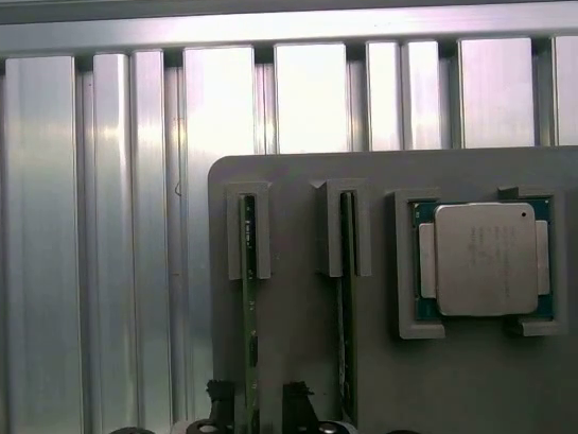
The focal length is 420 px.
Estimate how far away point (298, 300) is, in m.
0.17
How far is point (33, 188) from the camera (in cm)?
18.4
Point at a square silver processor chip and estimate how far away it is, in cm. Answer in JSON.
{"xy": [485, 240], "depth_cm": 15.7}
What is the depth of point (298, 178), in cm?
17.4
